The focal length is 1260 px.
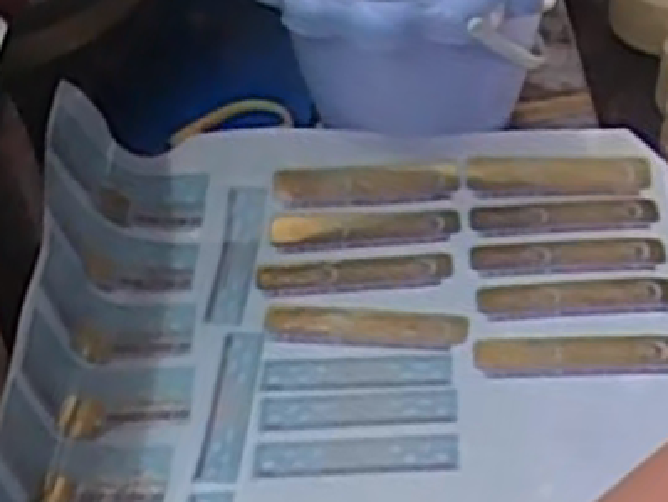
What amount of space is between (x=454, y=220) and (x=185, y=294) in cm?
13.5

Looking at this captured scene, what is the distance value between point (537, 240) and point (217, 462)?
18.9 cm

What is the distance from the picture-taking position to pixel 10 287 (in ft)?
1.649

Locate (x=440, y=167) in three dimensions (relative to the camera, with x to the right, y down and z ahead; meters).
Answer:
(0.054, -0.042, 0.630)

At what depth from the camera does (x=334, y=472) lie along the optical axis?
514 mm

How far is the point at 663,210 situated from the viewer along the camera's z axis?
2.001 feet

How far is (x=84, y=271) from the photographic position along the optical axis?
22.82 inches

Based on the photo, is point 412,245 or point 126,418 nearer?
point 126,418

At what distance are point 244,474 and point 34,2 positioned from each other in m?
0.226

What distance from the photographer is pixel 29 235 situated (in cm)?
51.6

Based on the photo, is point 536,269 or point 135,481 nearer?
point 135,481

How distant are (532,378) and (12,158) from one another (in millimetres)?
236

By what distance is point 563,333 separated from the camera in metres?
0.558

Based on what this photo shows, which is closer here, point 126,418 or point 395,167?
point 126,418

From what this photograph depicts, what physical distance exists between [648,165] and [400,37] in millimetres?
150

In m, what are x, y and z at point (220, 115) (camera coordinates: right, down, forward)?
(-0.059, -0.071, 0.663)

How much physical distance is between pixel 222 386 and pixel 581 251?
18.2 cm

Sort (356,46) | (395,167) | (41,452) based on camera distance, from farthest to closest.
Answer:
(395,167), (356,46), (41,452)

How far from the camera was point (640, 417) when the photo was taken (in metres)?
0.523

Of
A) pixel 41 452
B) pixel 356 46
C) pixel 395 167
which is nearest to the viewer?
pixel 41 452

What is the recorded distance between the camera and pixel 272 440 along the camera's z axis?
528mm

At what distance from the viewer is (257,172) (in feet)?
2.074

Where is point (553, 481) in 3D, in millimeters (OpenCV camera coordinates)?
(88, 92, 499)
